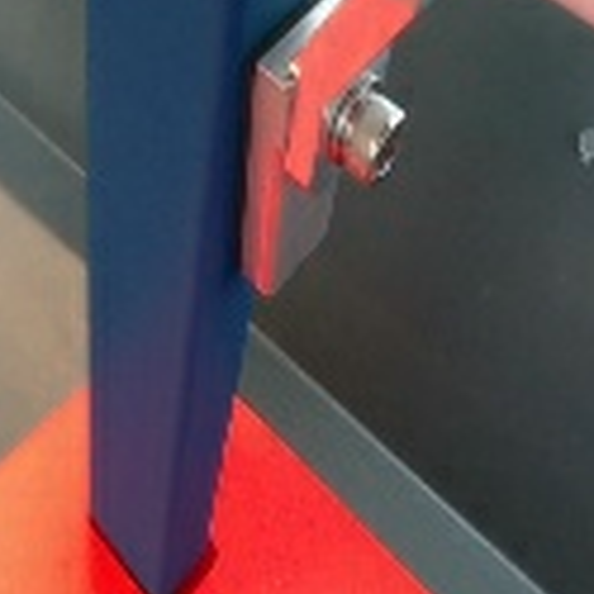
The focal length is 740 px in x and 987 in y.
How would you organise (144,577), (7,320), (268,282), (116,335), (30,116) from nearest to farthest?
(268,282) → (116,335) → (144,577) → (7,320) → (30,116)

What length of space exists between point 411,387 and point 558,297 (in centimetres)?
6.1

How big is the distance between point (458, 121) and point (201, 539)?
144mm

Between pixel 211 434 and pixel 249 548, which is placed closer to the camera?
pixel 211 434

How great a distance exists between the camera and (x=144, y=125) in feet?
0.429

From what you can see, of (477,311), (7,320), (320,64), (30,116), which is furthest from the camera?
(30,116)

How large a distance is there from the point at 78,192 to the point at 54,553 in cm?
18.5

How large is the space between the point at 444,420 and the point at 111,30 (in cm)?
20.9

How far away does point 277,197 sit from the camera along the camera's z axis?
13.0 cm

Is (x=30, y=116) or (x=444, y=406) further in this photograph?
(x=30, y=116)

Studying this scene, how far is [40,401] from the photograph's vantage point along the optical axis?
0.961ft

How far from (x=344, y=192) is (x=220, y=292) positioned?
0.158 meters

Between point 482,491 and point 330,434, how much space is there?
0.198ft

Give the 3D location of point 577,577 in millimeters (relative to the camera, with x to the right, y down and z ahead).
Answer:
(101, 77, 289)

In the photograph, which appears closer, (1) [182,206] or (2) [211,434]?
(1) [182,206]

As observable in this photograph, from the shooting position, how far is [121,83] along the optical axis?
13.0cm

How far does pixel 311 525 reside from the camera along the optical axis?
0.232 m

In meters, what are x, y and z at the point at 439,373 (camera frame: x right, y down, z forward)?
(0.054, 0.022, 0.298)

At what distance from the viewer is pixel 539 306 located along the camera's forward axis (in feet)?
0.901

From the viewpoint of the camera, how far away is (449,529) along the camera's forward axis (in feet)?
0.989

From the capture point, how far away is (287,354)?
1.085 ft

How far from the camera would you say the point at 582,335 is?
270 mm

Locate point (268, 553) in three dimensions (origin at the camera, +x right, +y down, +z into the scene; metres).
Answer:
(-0.009, 0.058, 0.224)
